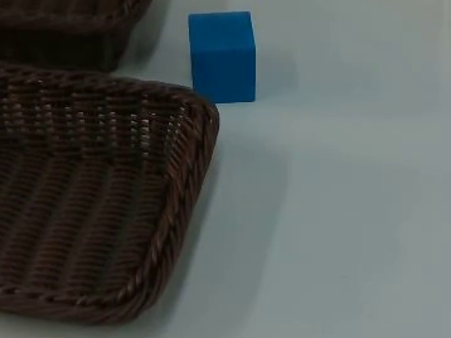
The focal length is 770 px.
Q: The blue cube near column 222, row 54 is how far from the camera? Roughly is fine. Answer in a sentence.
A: The blue cube near column 222, row 54 has a depth from the camera of 57 centimeters.
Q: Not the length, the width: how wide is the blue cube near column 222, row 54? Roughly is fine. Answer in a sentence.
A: The width across the blue cube near column 222, row 54 works out to 5 centimeters.
